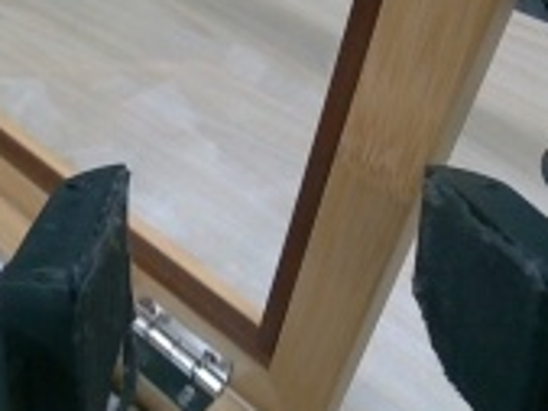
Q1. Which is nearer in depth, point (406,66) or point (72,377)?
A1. point (72,377)

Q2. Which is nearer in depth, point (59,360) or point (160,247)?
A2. point (59,360)

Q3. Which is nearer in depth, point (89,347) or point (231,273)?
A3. point (89,347)

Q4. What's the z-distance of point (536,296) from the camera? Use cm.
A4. around 7 centimeters

